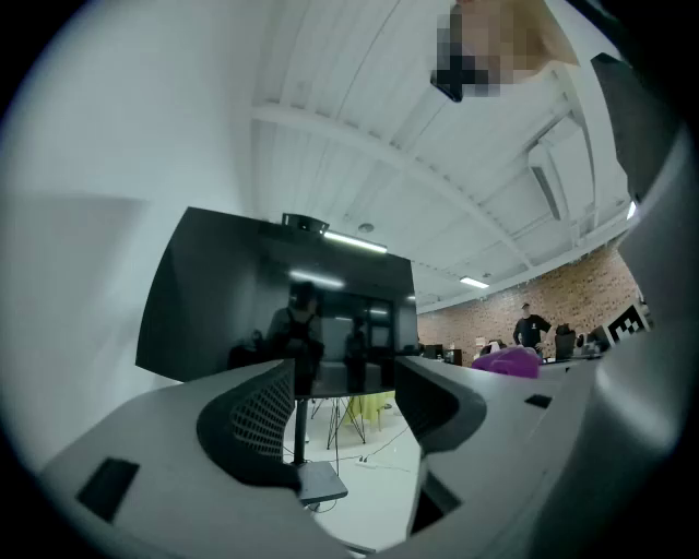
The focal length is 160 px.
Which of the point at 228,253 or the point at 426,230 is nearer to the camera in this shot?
the point at 228,253

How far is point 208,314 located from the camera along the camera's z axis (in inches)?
18.71

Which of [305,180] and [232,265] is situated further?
[305,180]

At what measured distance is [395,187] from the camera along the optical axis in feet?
5.948

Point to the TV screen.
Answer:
(274, 317)

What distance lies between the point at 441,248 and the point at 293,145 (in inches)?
112.88

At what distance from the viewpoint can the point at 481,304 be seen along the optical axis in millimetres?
3998

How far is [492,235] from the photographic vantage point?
2340mm

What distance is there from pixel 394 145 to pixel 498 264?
3.844 m

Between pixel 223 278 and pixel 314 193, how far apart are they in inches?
69.89

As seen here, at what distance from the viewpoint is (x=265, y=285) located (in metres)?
0.598

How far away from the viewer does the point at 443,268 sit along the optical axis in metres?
3.510

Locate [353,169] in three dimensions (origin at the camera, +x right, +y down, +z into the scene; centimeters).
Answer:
(5.0, -119.4, 163.6)

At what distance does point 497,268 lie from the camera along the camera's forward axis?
132.49 inches

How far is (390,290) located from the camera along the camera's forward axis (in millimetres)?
832

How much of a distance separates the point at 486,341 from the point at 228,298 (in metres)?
5.429

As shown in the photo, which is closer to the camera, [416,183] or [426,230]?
[416,183]

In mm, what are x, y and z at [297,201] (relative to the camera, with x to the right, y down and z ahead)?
(-688, -1023, 2049)
